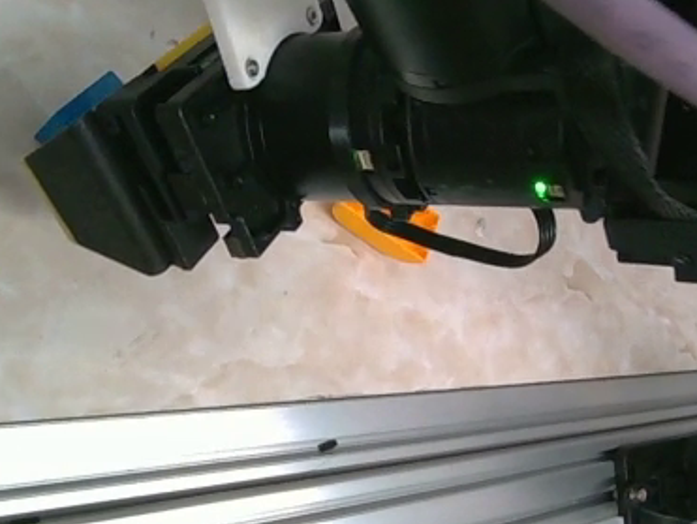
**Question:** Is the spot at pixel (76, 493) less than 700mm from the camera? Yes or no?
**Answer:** yes

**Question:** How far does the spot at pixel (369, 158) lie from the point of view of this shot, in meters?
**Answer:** about 0.228m

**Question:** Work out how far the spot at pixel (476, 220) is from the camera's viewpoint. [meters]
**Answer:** about 0.477m

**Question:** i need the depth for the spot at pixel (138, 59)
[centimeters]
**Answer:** about 36.1cm

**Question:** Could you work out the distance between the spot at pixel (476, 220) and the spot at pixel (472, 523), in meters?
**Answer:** about 0.191m

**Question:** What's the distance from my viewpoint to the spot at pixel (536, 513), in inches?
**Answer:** about 18.5in

